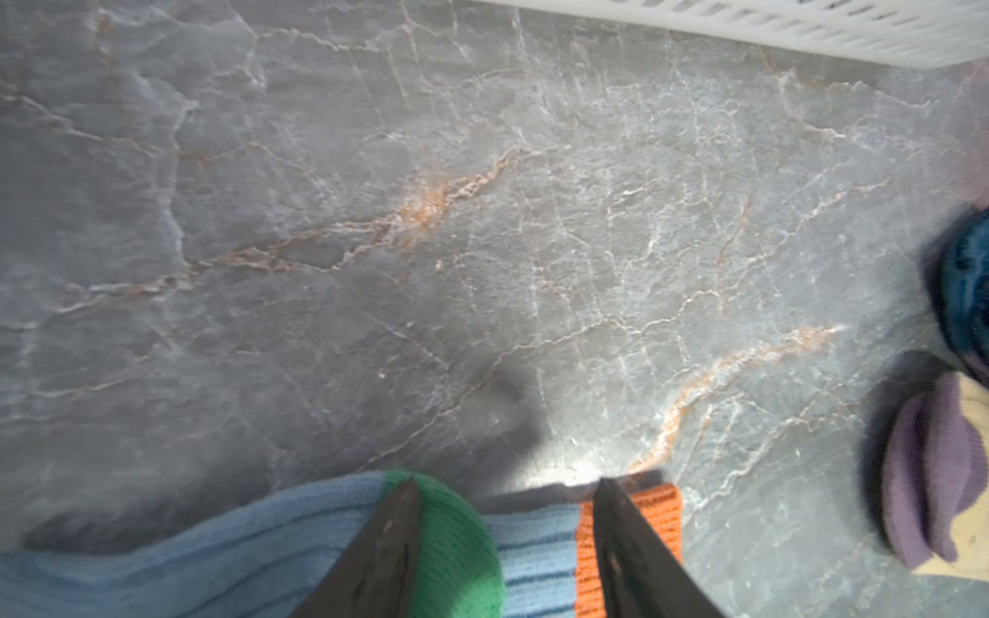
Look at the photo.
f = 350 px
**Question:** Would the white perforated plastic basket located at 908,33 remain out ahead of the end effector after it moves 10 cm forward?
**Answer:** No.

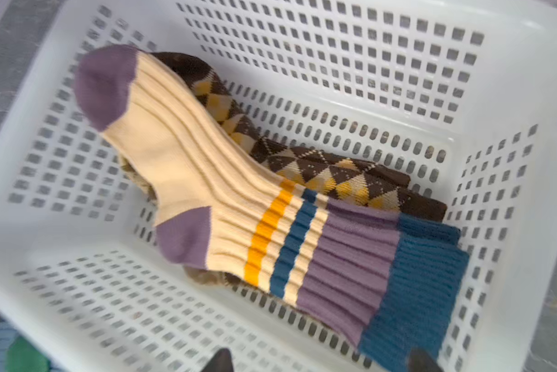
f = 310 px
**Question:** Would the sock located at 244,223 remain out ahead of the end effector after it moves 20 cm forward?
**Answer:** No.

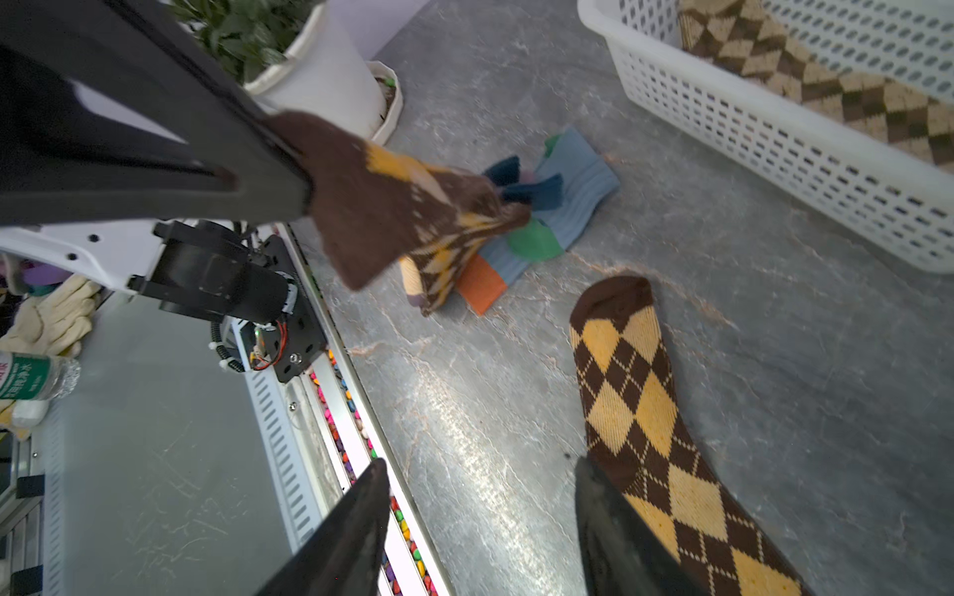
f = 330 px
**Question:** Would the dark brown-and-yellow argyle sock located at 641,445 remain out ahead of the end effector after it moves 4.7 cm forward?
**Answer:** Yes.

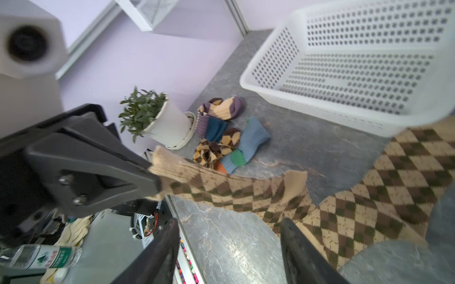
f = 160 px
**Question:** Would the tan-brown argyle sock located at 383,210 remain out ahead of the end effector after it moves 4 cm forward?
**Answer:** Yes.

